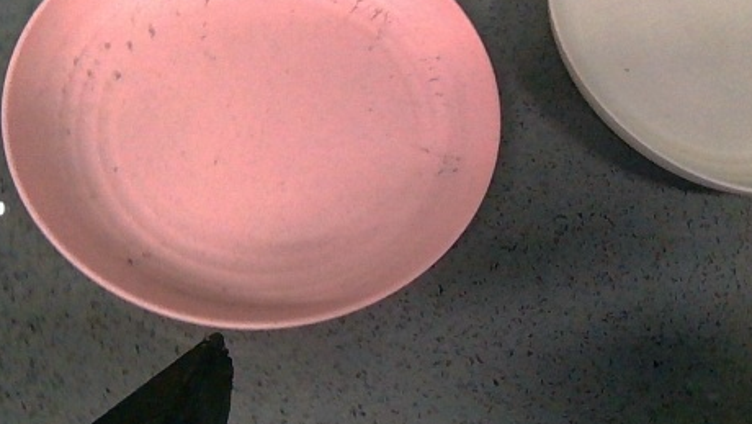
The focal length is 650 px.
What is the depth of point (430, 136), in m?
0.33
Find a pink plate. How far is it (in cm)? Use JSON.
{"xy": [250, 107], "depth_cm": 33.5}
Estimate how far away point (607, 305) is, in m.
0.32
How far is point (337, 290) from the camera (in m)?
0.28
